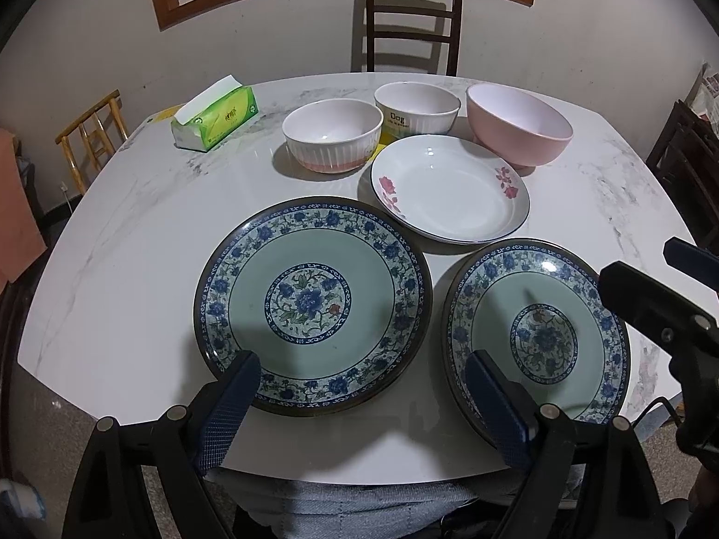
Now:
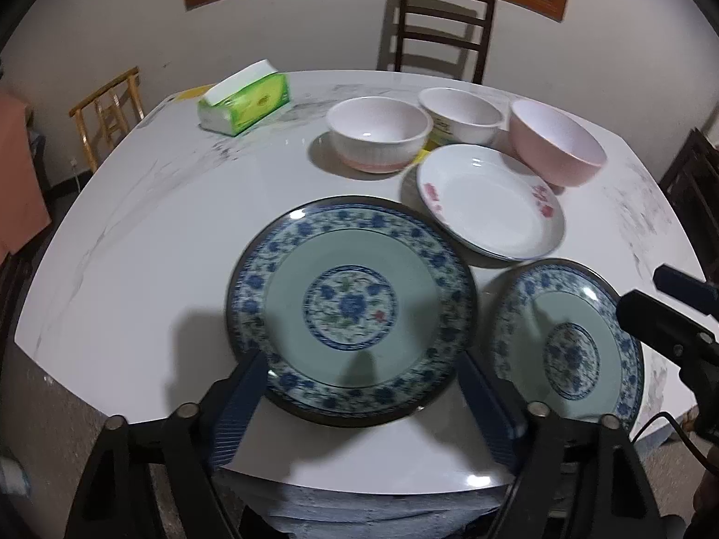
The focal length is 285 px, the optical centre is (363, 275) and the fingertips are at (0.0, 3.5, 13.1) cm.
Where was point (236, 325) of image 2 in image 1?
[204, 326]
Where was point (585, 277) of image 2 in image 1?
[555, 255]
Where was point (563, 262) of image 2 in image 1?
[528, 241]
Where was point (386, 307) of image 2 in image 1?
[341, 301]
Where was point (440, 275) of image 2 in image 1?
[394, 266]
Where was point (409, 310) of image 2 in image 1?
[363, 302]
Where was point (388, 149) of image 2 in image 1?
[338, 148]
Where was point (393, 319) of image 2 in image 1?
[348, 312]
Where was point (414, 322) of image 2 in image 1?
[368, 313]
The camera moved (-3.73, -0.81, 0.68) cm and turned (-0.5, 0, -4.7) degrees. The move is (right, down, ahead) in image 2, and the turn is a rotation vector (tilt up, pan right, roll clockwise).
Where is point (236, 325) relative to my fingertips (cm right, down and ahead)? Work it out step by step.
Match in image 1: (204, 326)
Lens distortion: too large to triangulate
Depth by eye ≈ 19.6 cm
Right of the camera ≈ -9.5 cm
Down from the camera ≈ 3.7 cm
From the fingertips = (right, down, depth) − fingertips = (-9.5, 3.7, 19.6) − (0.0, 3.5, 13.1) = (-9.5, 0.2, 6.5) cm
Between the fingers? no
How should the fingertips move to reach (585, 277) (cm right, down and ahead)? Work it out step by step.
Match in image 1: (555, 255)
Lens distortion: too large to triangulate
Depth by eye ≈ 22.2 cm
Right of the camera ≈ 22.4 cm
Down from the camera ≈ 0.2 cm
From the fingertips = (right, down, depth) − fingertips = (22.4, 0.2, 22.2) − (0.0, 3.5, 13.1) = (22.4, -3.3, 9.1) cm
Between the fingers? no
